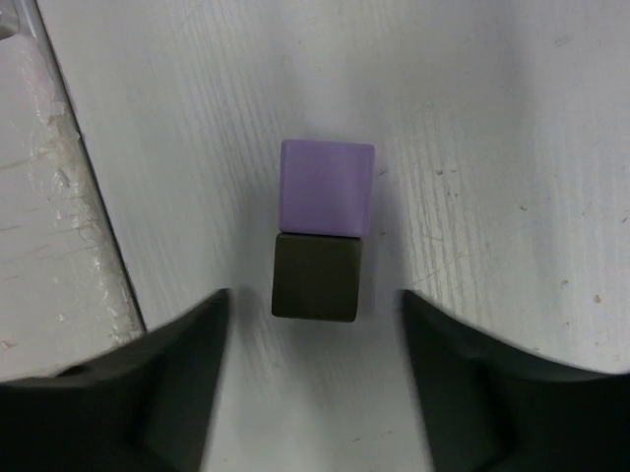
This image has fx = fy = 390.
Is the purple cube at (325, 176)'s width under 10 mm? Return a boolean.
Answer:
false
